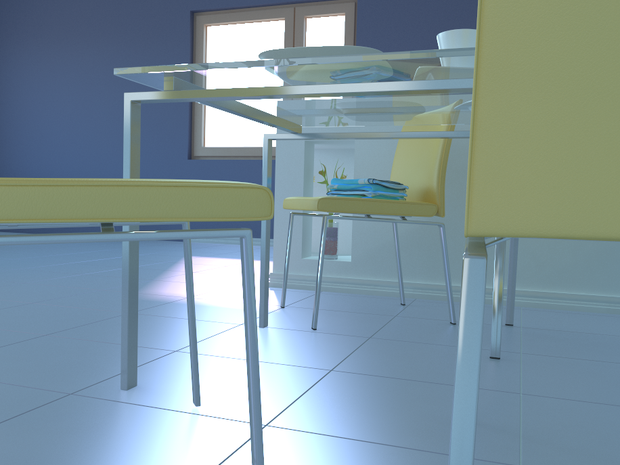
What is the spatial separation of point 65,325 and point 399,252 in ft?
3.70

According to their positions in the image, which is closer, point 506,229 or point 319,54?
point 506,229

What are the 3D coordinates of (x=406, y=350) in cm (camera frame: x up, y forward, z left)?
(-30, 150, -24)

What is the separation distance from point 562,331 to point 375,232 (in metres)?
0.85

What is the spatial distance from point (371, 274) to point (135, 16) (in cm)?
399

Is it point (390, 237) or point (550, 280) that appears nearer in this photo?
point (550, 280)

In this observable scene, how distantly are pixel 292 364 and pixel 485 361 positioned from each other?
460mm

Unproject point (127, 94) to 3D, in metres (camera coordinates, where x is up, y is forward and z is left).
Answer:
(0.25, 1.10, 0.33)

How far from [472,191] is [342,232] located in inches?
87.6

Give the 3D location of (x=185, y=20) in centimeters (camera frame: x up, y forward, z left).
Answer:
(181, 515, 107)

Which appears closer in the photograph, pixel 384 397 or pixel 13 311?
pixel 384 397

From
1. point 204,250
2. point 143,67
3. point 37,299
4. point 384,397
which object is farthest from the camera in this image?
point 204,250

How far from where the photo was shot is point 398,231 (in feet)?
7.80

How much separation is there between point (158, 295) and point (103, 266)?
1056 millimetres

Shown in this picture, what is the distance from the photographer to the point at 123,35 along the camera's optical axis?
5359mm

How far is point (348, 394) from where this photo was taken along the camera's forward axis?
1.14m

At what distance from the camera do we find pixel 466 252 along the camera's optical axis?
0.61 m

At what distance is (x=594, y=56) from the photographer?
21.3 inches

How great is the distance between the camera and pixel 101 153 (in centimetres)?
548

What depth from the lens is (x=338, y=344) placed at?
155cm

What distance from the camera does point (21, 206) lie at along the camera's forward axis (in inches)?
23.3

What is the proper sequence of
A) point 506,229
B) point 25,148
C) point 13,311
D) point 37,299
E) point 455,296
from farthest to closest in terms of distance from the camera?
point 25,148
point 455,296
point 37,299
point 13,311
point 506,229

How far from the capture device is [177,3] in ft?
16.9
